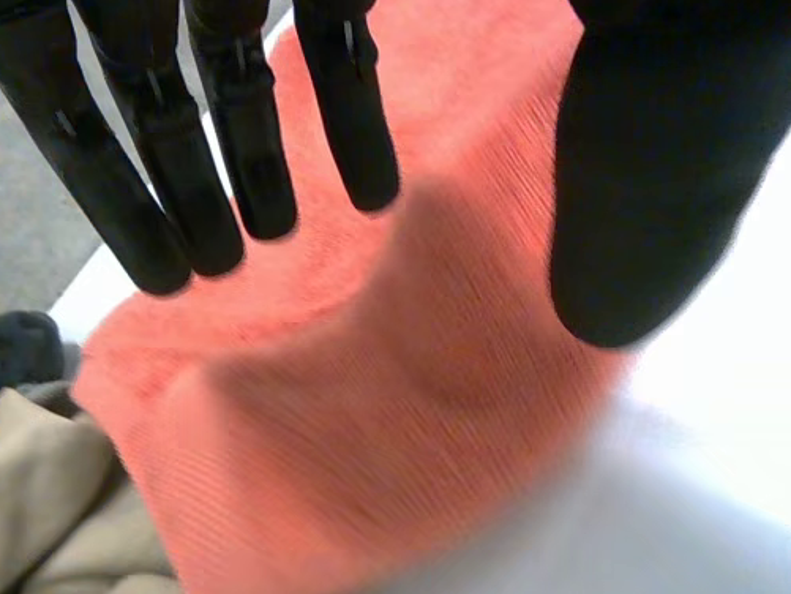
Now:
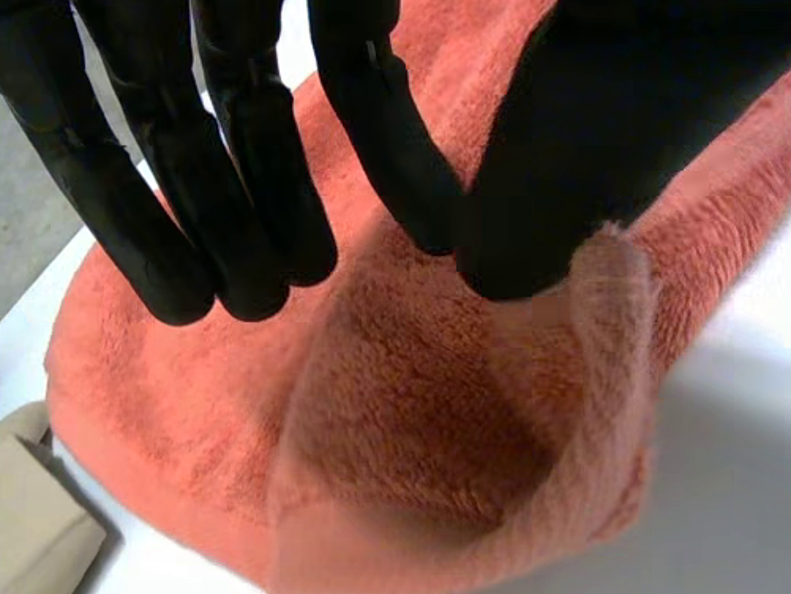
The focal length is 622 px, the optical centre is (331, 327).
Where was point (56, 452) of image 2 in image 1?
hidden
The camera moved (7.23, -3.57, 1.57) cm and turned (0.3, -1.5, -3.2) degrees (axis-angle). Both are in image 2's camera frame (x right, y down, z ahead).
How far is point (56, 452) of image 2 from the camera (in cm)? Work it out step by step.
In image 1: hidden, so can't triangulate
Depth by eye: about 26.4 cm
